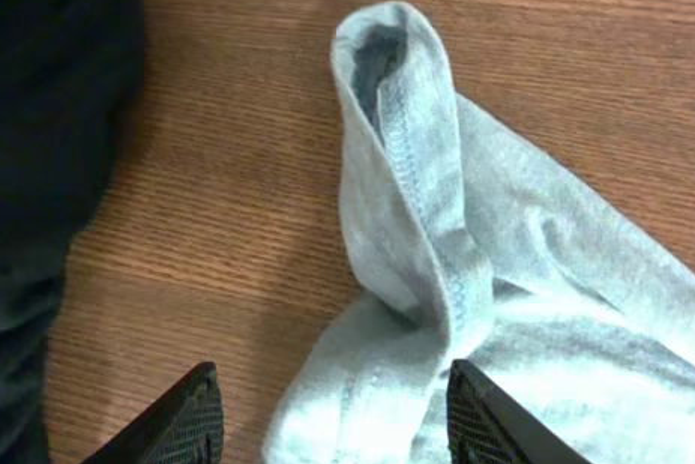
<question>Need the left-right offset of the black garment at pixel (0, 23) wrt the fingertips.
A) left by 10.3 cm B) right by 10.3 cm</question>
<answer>A) left by 10.3 cm</answer>
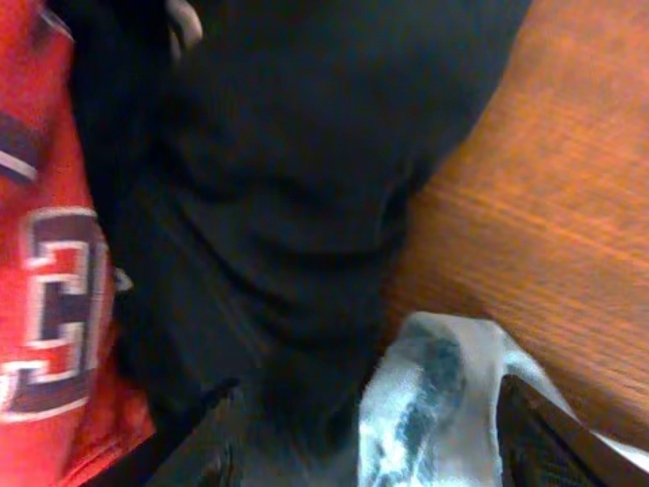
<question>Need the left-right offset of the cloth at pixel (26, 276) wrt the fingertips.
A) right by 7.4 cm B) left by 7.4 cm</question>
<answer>B) left by 7.4 cm</answer>
